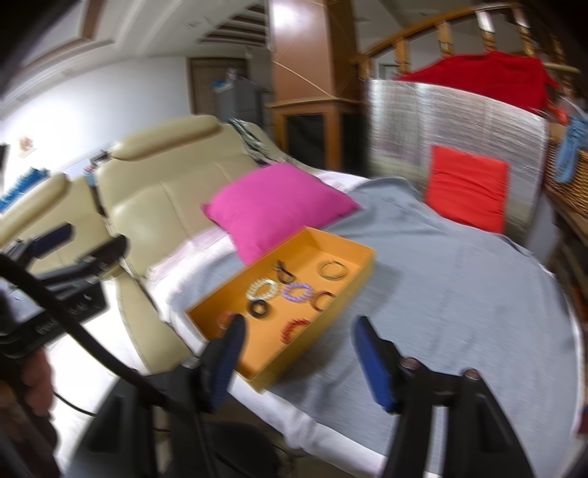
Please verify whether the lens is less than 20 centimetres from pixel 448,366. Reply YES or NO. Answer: NO
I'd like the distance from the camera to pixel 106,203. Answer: Along the camera's viewing axis, pixel 106,203 is 60.8 centimetres out.
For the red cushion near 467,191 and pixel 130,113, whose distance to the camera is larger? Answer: Of the red cushion near 467,191 and pixel 130,113, the camera is farther from pixel 130,113.
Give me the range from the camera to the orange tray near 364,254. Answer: The orange tray near 364,254 has a depth from the camera of 49.6 centimetres.
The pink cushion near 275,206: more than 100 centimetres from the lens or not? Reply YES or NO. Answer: NO
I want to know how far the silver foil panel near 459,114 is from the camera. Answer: The z-distance from the camera to the silver foil panel near 459,114 is 69.6 centimetres.
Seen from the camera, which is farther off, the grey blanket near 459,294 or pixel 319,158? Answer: Comparing how far the grey blanket near 459,294 and pixel 319,158 are from the camera, the farther is pixel 319,158.
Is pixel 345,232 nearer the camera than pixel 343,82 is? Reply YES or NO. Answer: YES
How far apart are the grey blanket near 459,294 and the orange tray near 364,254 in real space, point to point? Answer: Taking depth into account, the grey blanket near 459,294 and the orange tray near 364,254 are 24.9 centimetres apart.
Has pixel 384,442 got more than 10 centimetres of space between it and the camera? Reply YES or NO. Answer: YES
